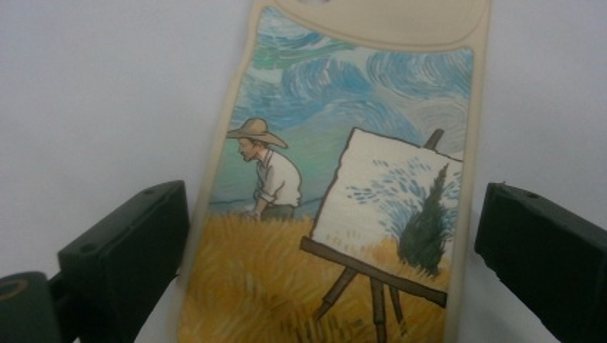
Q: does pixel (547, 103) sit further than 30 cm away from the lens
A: No
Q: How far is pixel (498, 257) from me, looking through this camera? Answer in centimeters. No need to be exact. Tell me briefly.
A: Looking through the camera, pixel (498, 257) is about 8 cm away.
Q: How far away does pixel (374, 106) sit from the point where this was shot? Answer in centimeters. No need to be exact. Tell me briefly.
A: The camera is separated from pixel (374, 106) by 10 cm.
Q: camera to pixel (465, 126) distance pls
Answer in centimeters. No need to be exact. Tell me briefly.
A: In camera coordinates, pixel (465, 126) has a depth of 10 cm.
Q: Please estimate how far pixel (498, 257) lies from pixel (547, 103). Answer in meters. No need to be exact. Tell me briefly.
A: The direct distance between pixel (498, 257) and pixel (547, 103) works out to 0.07 m.
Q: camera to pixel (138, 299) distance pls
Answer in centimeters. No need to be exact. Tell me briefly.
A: The estimated depth of pixel (138, 299) from the camera is 6 cm.
